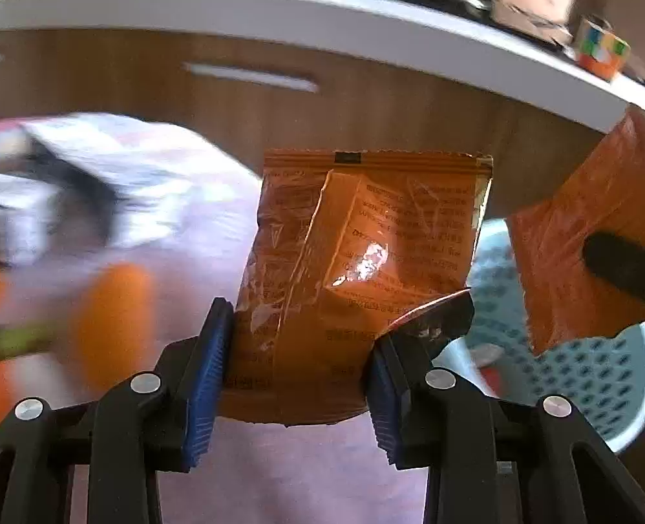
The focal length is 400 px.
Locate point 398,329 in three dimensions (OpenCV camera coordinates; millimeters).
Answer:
(20, 18, 102)

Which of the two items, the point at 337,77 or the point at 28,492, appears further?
the point at 337,77

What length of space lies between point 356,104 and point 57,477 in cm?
41.7

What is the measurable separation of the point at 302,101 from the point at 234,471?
368 millimetres

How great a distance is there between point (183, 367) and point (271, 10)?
359 millimetres

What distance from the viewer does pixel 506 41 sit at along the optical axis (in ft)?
1.13

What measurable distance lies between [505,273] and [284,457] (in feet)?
1.20

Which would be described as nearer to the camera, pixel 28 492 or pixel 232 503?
pixel 28 492

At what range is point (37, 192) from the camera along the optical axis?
0.626 ft

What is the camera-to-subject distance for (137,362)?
17.1 centimetres

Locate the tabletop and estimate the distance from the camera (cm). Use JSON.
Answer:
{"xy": [282, 510], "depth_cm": 15.5}

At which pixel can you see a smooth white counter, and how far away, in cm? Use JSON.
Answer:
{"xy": [230, 0], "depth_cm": 32.1}

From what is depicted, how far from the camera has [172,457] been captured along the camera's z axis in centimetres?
6.8

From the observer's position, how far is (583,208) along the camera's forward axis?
5.68 inches

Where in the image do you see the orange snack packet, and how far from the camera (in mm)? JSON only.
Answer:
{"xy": [346, 272], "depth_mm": 107}

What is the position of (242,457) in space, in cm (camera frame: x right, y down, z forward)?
(-3.5, 9.3, 16.9)

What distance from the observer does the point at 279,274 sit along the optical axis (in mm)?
111

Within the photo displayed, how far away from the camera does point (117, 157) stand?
8.98 inches

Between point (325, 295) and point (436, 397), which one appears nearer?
point (436, 397)

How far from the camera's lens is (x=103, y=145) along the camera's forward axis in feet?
0.78

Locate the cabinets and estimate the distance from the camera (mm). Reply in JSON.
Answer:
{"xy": [359, 104], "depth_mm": 403}
